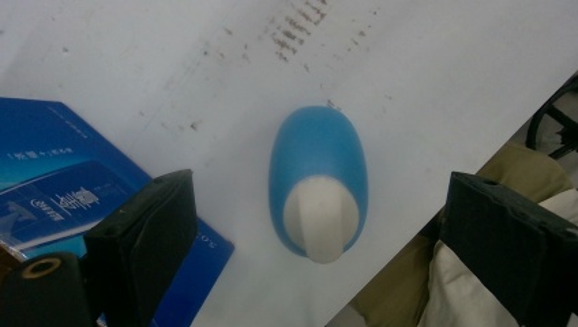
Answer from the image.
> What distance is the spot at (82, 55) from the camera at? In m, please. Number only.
0.308
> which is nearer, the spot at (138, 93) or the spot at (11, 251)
spot at (11, 251)
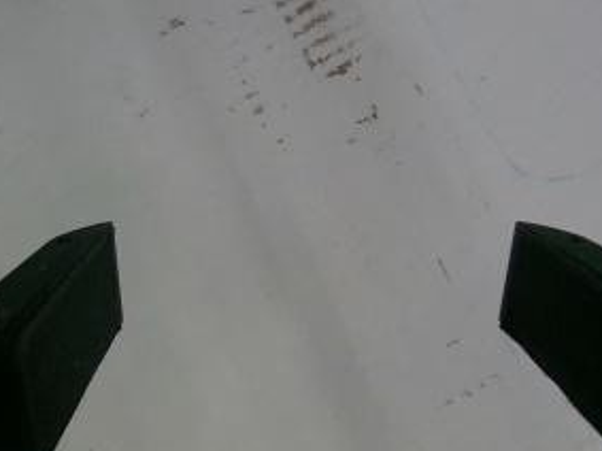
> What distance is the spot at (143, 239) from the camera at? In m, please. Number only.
0.259
